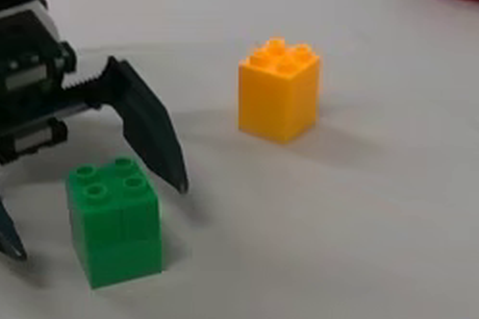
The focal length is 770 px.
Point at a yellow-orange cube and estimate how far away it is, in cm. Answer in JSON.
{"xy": [279, 77], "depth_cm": 36.7}
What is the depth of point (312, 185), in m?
0.357
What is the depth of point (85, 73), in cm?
45.2
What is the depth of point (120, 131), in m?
0.396
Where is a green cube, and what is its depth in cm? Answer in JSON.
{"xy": [112, 198], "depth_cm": 29.1}
